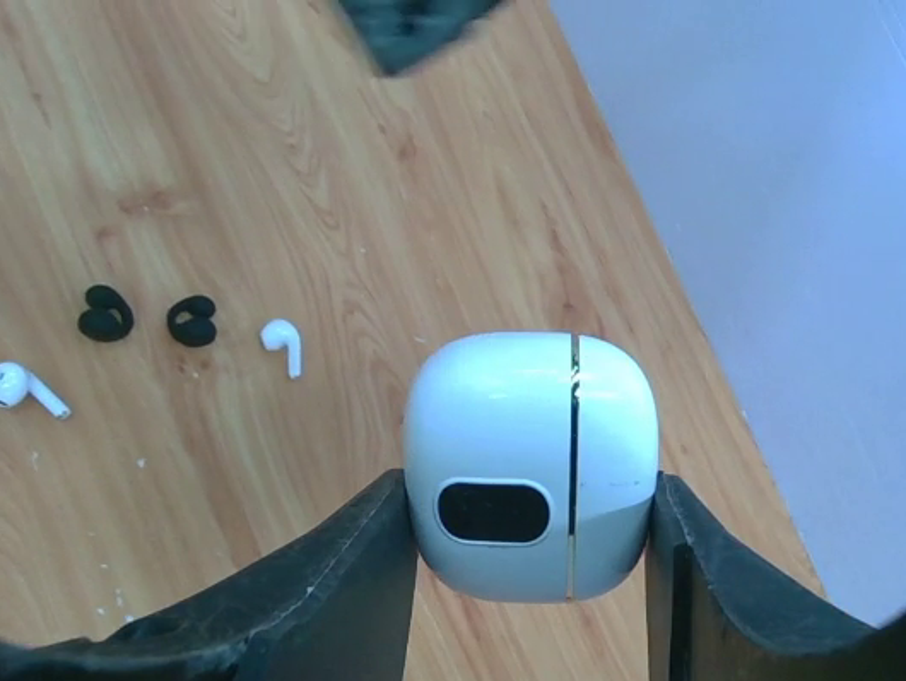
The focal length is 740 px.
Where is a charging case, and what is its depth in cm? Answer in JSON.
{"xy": [529, 406], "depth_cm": 11.7}
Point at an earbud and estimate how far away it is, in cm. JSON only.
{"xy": [11, 384], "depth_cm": 29.9}
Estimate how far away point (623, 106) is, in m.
0.661
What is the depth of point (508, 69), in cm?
61.2
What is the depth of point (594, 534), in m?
0.125
